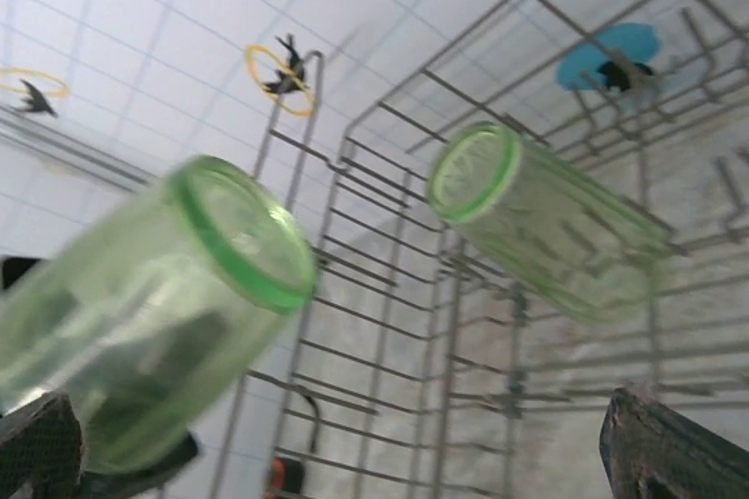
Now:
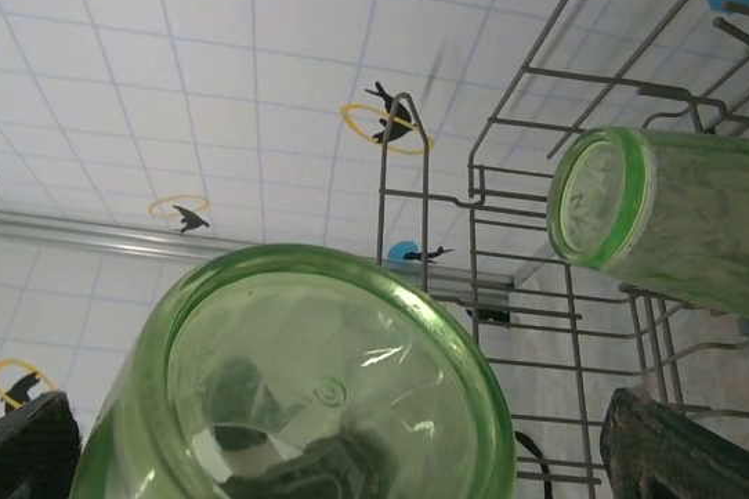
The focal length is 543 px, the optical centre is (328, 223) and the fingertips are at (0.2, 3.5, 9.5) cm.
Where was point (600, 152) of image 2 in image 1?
[484, 139]
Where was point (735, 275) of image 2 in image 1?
[532, 251]
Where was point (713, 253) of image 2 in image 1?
[526, 231]
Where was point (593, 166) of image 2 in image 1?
[476, 147]
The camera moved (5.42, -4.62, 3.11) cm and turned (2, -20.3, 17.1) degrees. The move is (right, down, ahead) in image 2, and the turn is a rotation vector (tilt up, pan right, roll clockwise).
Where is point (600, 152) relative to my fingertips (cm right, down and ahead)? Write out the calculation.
In image 1: (484, 139)
Lens distortion: small
Without the rotation = (484, 139) rotated by (-2, 20.3, -17.1) degrees = (684, 64)
Disparity in y = 64 - 152 = -88 px
Pixels from centre = 64 - 223 = -159 px
Depth = (focal length × move down - pixels from centre × move ahead) / disparity = (543 × (-4.62) - (-159) × 3.11) / (-88) = (-2508.66 - (-494.49)) / (-88) = -2014.17 / (-88) = 22.9 cm
Right of the camera = (x - centre x) × depth / focal length = (600 - 328) × 22.9 / 543 = 11.5 cm
Down from the camera = (y - centre y) × depth / focal length = (152 - 223) × 22.9 / 543 = -3.0 cm
From the fingertips = (right, down, depth) - fingertips = (11.5, -3.0, 22.9) - (0.2, 3.5, 9.5) = (11.3, -6.5, 13.4) cm
Between the fingers? no
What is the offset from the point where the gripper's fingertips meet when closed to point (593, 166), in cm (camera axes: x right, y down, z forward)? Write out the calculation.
In image 1: (476, 147)
Lens distortion: small
Without the rotation = (476, 147) rotated by (-2, 20.3, -17.1) degrees = (677, 76)
Disparity in y = 76 - 166 = -90 px
Pixels from centre = 76 - 223 = -147 px
Depth = (focal length × move down - pixels from centre × move ahead) / disparity = (543 × (-4.62) - (-147) × 3.11) / (-90) = (-2508.66 - (-457.17)) / (-90) = -2051.49 / (-90) = 22.8 cm
Right of the camera = (x - centre x) × depth / focal length = (593 - 328) × 22.8 / 543 = 11.1 cm
Down from the camera = (y - centre y) × depth / focal length = (166 - 223) × 22.8 / 543 = -2.4 cm
From the fingertips = (right, down, depth) - fingertips = (11.1, -2.4, 22.8) - (0.2, 3.5, 9.5) = (10.9, -5.9, 13.3) cm
Between the fingers? no
